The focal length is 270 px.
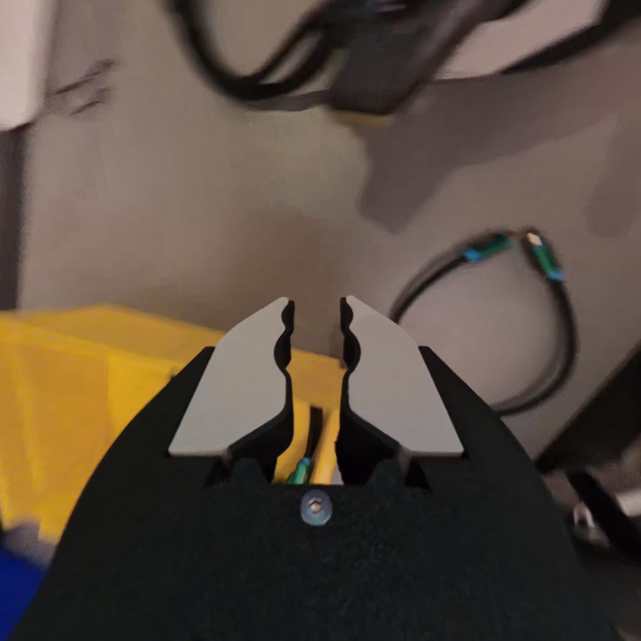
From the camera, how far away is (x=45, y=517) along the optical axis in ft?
0.85

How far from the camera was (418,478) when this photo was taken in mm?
61

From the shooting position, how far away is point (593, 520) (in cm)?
38.9

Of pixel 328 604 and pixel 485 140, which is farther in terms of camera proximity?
pixel 485 140

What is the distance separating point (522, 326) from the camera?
246mm

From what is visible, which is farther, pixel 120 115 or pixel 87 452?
pixel 87 452

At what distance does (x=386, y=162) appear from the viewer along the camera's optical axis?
22.3 cm

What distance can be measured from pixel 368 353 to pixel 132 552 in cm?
7.2

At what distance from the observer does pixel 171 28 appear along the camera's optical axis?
21.3 centimetres

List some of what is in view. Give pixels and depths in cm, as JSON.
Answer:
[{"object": "yellow bin", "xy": [68, 381], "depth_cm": 26.2}]

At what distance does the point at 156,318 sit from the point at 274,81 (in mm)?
241

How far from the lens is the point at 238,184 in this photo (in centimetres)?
24.1

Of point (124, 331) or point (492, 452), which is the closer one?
point (492, 452)

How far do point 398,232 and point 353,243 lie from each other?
1.60 inches

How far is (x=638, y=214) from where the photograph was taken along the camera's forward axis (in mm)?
212

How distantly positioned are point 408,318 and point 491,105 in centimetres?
17.6

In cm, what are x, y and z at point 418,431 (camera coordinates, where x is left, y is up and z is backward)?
(-2.4, -2.7, -6.6)

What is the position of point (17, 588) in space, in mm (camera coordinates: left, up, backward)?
(491, -434, -436)
